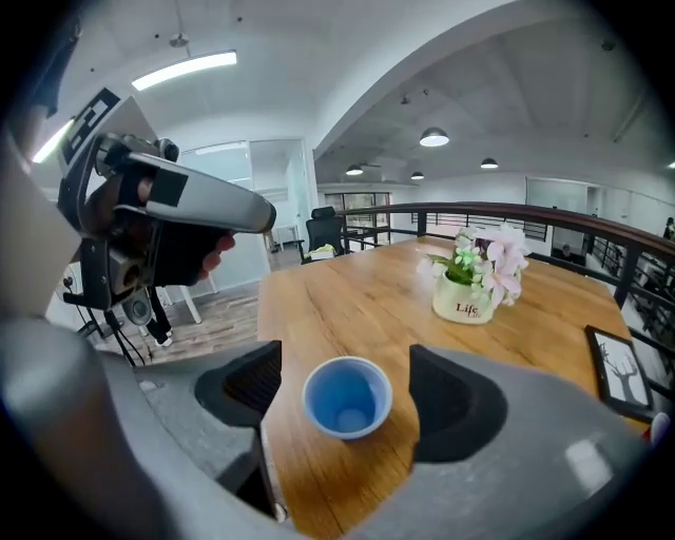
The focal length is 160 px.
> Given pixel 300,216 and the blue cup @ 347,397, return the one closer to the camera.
I'd say the blue cup @ 347,397.
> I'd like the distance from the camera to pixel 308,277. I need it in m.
Pixel 308,277 sits about 0.544 m away.
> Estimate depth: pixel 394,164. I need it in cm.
Somewhere near 487.2 cm.
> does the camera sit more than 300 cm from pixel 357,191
yes
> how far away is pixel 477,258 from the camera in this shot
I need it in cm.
18.7 cm or so.
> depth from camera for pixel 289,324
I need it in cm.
The camera is 32.2 cm from pixel 289,324.
